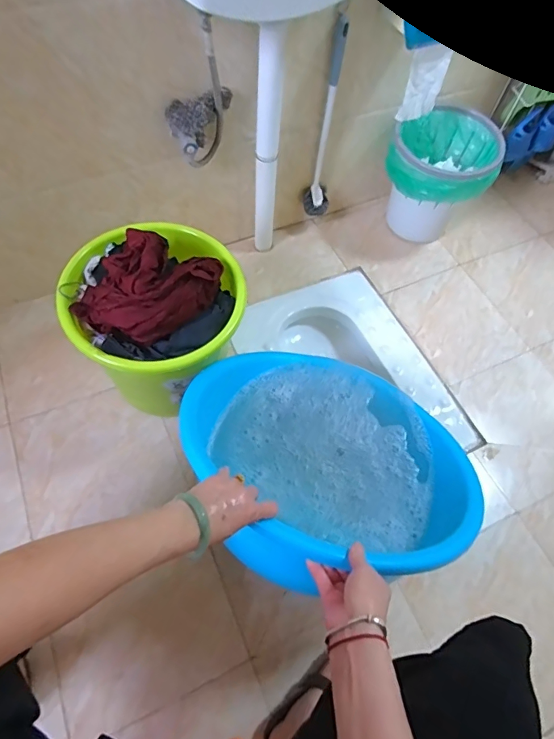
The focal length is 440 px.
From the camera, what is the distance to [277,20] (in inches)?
28.53

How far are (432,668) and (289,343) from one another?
77.2 cm

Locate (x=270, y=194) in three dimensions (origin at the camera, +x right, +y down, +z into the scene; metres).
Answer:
(-0.016, -0.432, 1.089)

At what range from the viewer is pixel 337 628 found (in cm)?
42.8

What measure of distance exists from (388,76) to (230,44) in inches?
15.75

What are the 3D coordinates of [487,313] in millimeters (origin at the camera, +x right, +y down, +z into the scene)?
(549, -148, 1165)

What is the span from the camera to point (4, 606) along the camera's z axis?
0.28 m

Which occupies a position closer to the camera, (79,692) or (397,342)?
(79,692)

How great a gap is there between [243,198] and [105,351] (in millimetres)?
611

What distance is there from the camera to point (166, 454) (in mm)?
930

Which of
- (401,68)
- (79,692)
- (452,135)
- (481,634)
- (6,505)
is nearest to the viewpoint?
(481,634)

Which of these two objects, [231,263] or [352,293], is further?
[352,293]

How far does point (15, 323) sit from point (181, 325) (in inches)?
22.19

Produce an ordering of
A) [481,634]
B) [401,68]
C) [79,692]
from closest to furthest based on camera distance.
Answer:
1. [481,634]
2. [79,692]
3. [401,68]

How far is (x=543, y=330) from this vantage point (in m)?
1.14

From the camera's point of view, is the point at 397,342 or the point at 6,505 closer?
the point at 6,505

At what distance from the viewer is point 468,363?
3.599 feet

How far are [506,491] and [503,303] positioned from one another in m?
0.51

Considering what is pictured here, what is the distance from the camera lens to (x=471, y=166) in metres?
1.16

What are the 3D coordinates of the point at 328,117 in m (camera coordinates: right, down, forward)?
(0.118, -0.580, 1.011)

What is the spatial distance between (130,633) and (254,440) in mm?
392

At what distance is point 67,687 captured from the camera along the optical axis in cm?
73.0

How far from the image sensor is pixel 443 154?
3.920ft
